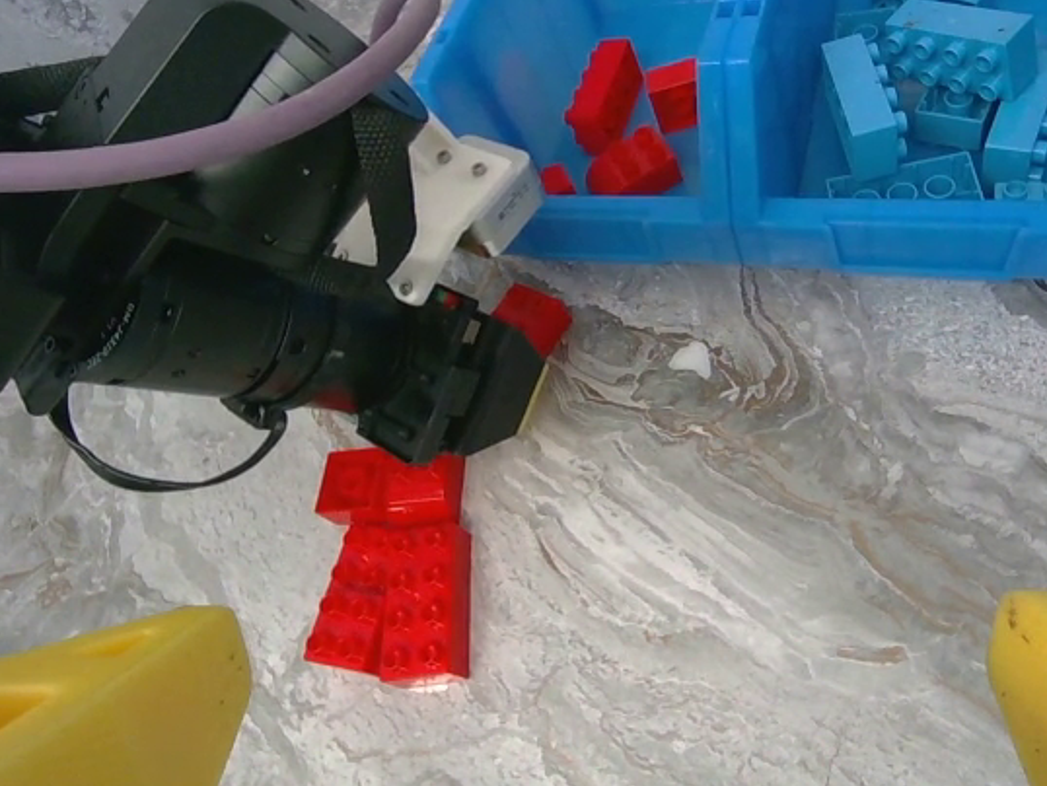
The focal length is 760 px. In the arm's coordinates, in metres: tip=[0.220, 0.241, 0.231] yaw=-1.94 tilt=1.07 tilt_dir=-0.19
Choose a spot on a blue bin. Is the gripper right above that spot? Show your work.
Blue bin: at (919, 240)
Where the gripper would land: (818, 780)
Error right in the picture ≈ 0.077 m
Error up in the picture ≈ 0.184 m
Picture right, in the arm's axes = (cos(yaw), sin(yaw)) = (cos(-1.94), sin(-1.94)) = (-0.361, -0.933)
Picture up, in the arm's axes = (-sin(yaw), cos(yaw)) = (0.933, -0.361)
Move = error right × picture right + error up × picture up = 0.077 × (-0.361, -0.933) + 0.184 × (0.933, -0.361) = (0.144, -0.138) m
New position = tip + move = (0.220, 0.241) + (0.144, -0.138) = (0.364, 0.103) m
Distance to move = √(0.144² + (-0.138)²) = 0.199 m
Lined up (within 0.02 m)? 0.199 ≥ 0.02, so no
